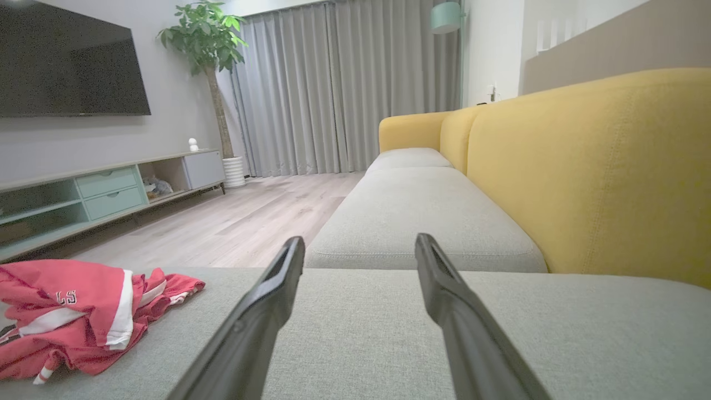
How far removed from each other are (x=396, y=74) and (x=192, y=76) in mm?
2302

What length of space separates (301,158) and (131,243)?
236.8cm

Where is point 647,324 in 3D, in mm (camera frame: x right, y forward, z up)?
(340, 304, -118)

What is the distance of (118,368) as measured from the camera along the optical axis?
30.0 cm

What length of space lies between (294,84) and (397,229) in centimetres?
345.7

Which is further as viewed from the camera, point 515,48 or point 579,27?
point 515,48

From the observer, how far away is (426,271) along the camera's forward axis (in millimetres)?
93

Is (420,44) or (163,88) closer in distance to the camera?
(163,88)

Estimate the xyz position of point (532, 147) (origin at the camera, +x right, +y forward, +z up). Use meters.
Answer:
(0.460, 0.707, 0.196)

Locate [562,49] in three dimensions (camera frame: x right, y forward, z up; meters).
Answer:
(0.853, 1.095, 0.717)

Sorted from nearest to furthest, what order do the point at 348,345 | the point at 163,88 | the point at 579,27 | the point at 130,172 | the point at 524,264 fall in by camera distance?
the point at 348,345, the point at 524,264, the point at 579,27, the point at 130,172, the point at 163,88

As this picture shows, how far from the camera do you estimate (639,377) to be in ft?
0.788

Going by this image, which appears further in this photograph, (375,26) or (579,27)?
(375,26)

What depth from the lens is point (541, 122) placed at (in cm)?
67.9

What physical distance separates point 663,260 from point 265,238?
164.4cm

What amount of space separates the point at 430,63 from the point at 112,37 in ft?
9.972

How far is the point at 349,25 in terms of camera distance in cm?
319.4

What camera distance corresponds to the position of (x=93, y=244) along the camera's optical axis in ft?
6.021

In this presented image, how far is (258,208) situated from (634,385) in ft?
7.911

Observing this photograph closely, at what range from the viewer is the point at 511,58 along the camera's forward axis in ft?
5.310

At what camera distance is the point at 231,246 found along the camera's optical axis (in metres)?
1.607

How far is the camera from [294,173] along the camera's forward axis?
389.4 centimetres

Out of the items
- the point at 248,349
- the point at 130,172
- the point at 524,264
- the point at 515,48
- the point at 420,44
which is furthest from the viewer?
the point at 420,44
